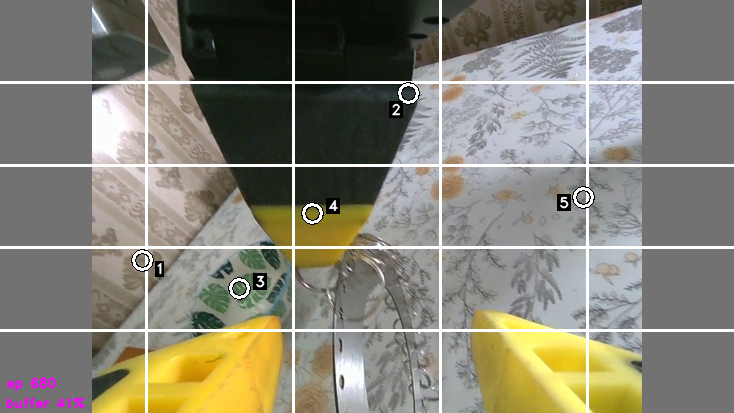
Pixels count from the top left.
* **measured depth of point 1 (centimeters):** 54
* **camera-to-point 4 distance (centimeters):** 10
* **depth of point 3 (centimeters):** 39
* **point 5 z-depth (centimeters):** 29
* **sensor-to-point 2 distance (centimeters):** 9
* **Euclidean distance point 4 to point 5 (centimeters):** 29
